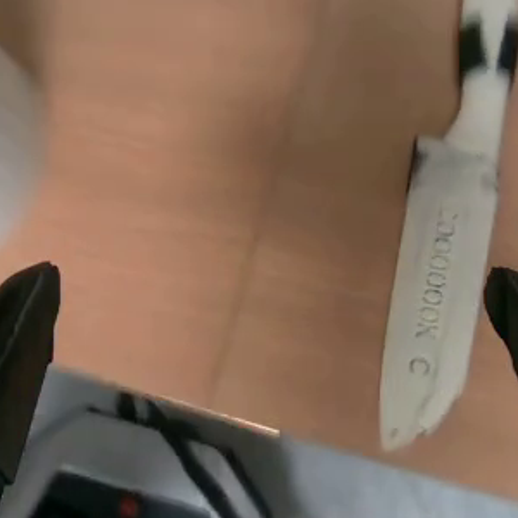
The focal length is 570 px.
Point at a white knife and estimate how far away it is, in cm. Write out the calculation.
Pixel: (454, 178)
Edge pixels: (407, 210), (492, 224)
Size in the image = √((492 − 407)² + (224 − 210)²) = 86 px
Actual size ≈ 4.6 cm
Depth = focal length × actual size / size in the image = 570 × 4.6 / 86 = 30.5 cm
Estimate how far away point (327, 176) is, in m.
0.327
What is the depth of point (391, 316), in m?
0.297
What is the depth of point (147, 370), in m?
0.319
